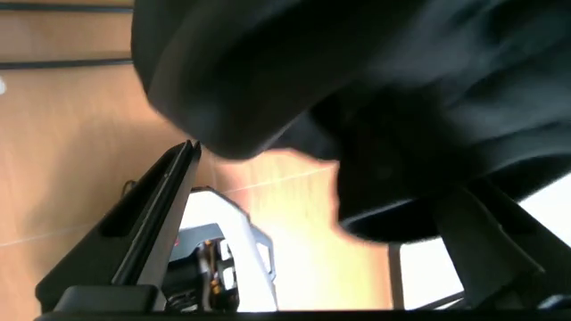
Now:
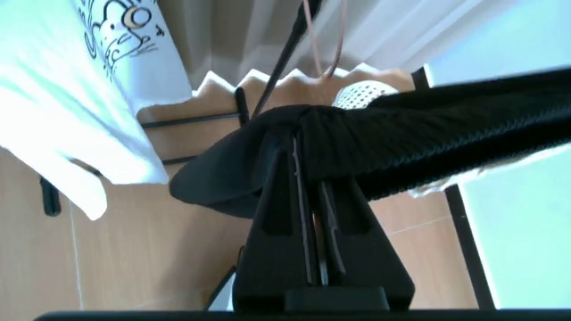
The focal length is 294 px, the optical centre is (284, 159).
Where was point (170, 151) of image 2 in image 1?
[36, 50]
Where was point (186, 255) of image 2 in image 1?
[66, 186]
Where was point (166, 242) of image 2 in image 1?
[35, 169]
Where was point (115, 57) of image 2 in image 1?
out of view
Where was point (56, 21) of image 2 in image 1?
out of view
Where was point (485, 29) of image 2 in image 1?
out of view
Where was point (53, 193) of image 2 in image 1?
out of view
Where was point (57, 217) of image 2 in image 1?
out of view
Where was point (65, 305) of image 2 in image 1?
out of view
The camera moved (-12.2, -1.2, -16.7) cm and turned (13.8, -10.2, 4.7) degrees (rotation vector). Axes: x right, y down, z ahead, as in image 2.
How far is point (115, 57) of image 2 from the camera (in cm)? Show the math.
Match in image 1: out of view, so can't triangulate
Estimated depth ≈ 56.7 cm
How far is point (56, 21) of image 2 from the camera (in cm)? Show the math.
Match in image 1: out of view, so can't triangulate
Estimated depth ≈ 30.6 cm
